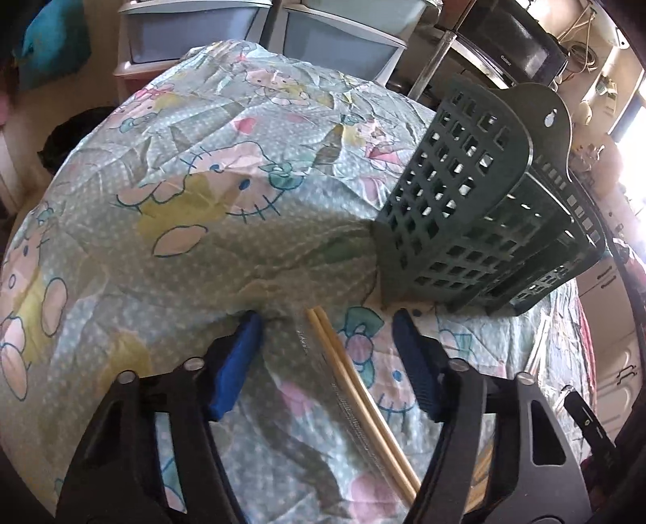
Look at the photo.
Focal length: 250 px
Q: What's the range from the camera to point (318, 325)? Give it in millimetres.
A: Roughly 117 millimetres.
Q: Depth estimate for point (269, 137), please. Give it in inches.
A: About 7.6 inches.
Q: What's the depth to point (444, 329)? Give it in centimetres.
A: I'd say 14.5 centimetres.
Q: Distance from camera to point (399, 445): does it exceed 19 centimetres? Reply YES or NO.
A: NO.
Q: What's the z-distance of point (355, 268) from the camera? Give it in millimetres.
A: It's about 148 millimetres away.
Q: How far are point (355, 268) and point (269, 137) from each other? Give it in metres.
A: Somewhere around 0.134 metres.
